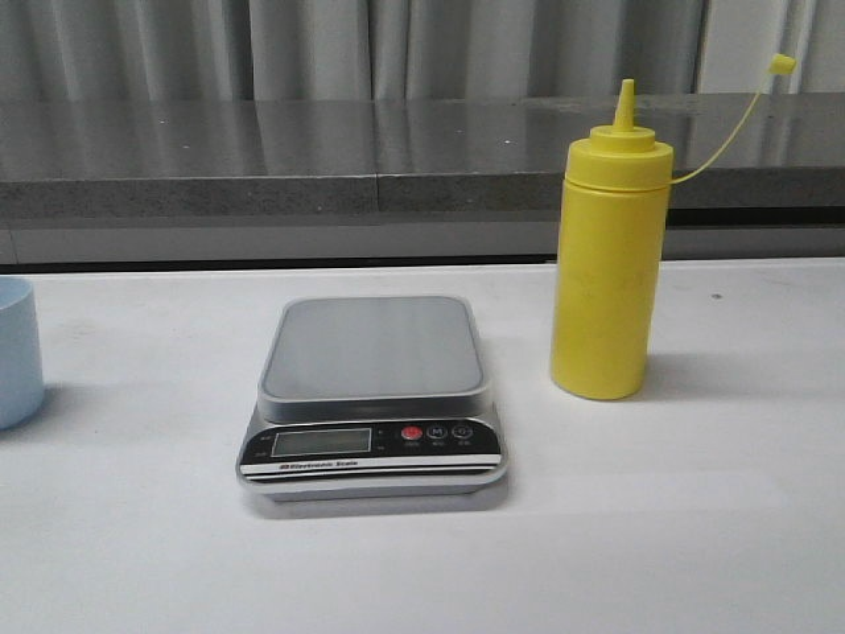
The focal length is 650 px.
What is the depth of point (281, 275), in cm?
64.2
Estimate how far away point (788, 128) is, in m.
1.21
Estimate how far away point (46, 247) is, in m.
0.67
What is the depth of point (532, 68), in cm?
120.3
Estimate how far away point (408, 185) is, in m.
0.63
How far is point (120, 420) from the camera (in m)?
0.42
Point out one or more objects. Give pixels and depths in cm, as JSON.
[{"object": "grey curtain", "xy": [52, 50], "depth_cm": 126.7}]
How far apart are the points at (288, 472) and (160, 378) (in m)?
0.18
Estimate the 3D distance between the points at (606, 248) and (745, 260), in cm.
34.3
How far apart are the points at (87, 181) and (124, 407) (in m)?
0.30
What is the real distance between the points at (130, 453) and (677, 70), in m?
1.17
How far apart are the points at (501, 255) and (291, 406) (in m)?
0.36
